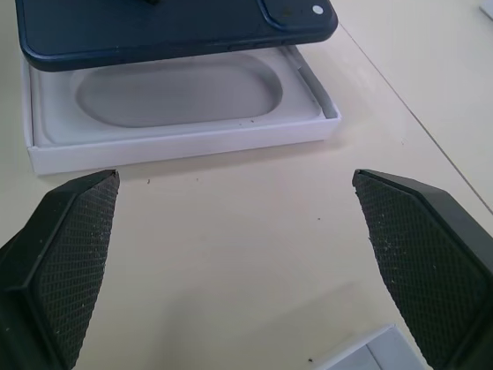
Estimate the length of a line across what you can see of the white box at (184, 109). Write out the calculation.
True size ≈ 18.9 cm
Opposite edges: (22, 117), (332, 102)
Apparent size = √((332 − 22)² + (117 − 102)²) = 310 px
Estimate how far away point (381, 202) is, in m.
0.087
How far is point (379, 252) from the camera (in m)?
0.088
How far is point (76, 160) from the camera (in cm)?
17.8
